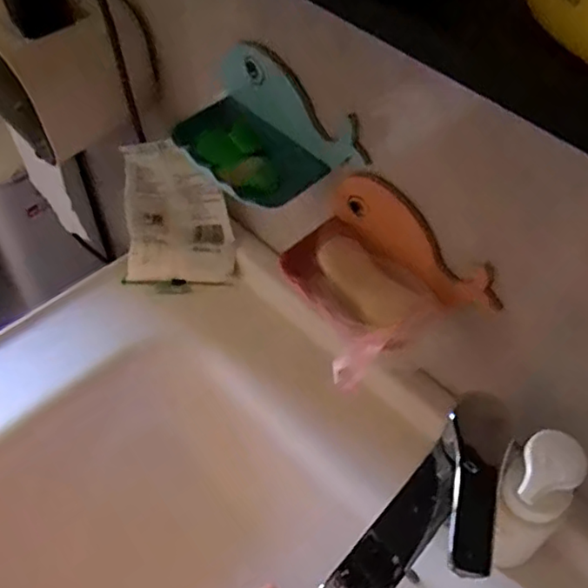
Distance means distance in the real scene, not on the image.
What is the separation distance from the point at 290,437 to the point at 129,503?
0.17 meters

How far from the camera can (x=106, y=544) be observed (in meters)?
0.59

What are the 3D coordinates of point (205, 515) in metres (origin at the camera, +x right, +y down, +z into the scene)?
(-0.089, 0.223, 0.626)

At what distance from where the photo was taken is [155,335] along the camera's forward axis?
630 millimetres

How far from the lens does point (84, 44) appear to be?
1.904 ft

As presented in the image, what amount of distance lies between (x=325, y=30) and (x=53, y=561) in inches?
19.98

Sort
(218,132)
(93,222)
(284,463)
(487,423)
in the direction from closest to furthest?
(487,423) → (218,132) → (284,463) → (93,222)

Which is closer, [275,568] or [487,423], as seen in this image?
[487,423]

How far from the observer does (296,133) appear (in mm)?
495

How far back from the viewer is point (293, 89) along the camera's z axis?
1.585 ft

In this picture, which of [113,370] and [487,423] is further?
[113,370]

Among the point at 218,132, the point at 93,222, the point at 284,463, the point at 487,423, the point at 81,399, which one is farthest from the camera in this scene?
the point at 93,222

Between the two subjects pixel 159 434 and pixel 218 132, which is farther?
pixel 159 434

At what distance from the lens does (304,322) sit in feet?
2.08

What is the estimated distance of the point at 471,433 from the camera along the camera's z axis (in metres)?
0.40

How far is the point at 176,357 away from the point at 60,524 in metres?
0.18

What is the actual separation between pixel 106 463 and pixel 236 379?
0.14 meters

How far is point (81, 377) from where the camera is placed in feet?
1.96

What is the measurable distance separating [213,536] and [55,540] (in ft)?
0.51

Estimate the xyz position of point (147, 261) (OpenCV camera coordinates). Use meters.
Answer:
(-0.154, -0.034, 0.653)

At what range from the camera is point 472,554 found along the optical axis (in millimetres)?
362

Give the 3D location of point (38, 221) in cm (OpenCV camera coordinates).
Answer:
(-39.8, -11.3, 96.8)

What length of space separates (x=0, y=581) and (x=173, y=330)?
0.27m
